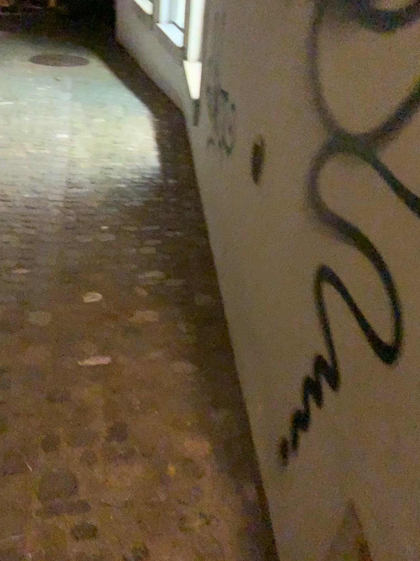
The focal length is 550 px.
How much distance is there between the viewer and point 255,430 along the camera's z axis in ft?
5.22

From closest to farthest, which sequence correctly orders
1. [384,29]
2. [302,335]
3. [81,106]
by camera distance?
1. [384,29]
2. [302,335]
3. [81,106]

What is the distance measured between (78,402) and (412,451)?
1.20m

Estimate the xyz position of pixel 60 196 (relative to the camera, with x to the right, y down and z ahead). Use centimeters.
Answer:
(-83, -47, 305)

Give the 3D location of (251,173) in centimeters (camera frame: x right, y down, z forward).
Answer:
(14, -36, 184)

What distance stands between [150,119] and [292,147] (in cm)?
345

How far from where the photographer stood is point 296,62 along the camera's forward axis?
1.28 meters

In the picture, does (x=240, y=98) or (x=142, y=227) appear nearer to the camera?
(x=240, y=98)

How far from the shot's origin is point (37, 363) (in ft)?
5.93

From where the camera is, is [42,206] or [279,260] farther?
[42,206]

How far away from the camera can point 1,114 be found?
436 centimetres

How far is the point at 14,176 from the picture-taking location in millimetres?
3256

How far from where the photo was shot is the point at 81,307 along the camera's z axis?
2115 mm

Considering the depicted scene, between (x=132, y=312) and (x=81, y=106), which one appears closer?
(x=132, y=312)

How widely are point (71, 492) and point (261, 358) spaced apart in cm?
63

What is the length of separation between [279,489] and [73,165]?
2690 millimetres

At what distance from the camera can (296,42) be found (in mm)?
1290

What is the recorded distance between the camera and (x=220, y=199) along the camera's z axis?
2.59 m

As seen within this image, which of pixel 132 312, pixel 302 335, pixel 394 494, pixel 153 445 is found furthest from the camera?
pixel 132 312

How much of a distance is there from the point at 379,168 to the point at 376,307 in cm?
20

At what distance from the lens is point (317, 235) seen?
41.8 inches

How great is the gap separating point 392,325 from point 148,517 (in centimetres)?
89

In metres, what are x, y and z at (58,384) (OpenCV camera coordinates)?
(-0.48, 0.33, 1.73)
